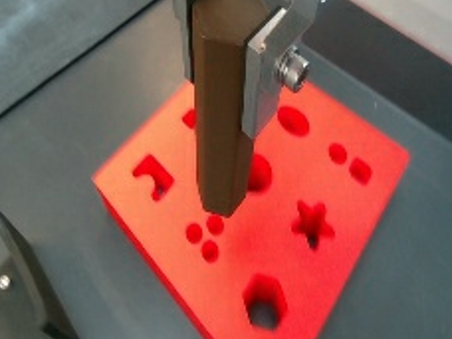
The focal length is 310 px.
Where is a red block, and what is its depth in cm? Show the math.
Pixel: (322, 179)
Opposite edges: (177, 299), (358, 118)
Size in the image = sqrt((358 - 177)^2 + (299 - 118)^2) = 256 px
Real size ≈ 23.1 cm
Depth = focal length * real size / size in the image = 310 * 23.1 / 256 = 28.0 cm
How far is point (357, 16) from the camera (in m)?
0.384
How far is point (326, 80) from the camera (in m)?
0.427
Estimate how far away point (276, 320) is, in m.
0.285
